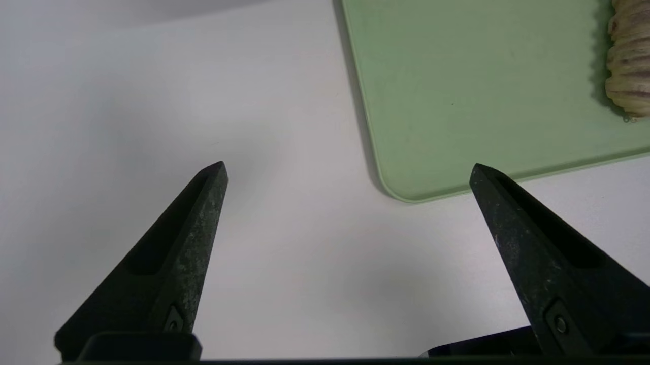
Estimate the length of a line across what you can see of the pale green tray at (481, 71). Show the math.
Real size ≈ 24.9 cm
Edge pixels: (364, 104), (606, 53)
Apparent size = √((606 - 364)² + (104 - 53)²) = 247 px
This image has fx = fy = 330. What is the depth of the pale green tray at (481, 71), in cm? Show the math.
Distance from the camera = focal length × real size / apparent size = 330 × 24.9 / 247 = 33.3 cm
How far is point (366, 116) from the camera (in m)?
0.317
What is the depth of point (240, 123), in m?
0.318
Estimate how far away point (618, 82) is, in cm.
30.4
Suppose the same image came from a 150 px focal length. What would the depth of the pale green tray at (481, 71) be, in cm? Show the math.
Distance from the camera = focal length × real size / apparent size = 150 × 24.9 / 247 = 15.1 cm
